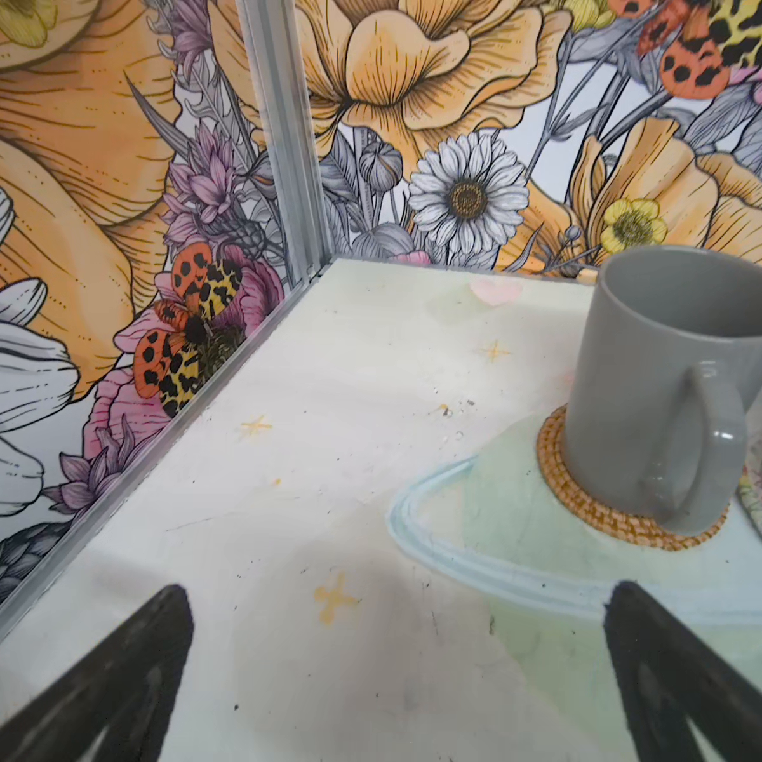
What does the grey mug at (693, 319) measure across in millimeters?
72 mm
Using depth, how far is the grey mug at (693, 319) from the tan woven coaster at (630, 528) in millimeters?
110 mm
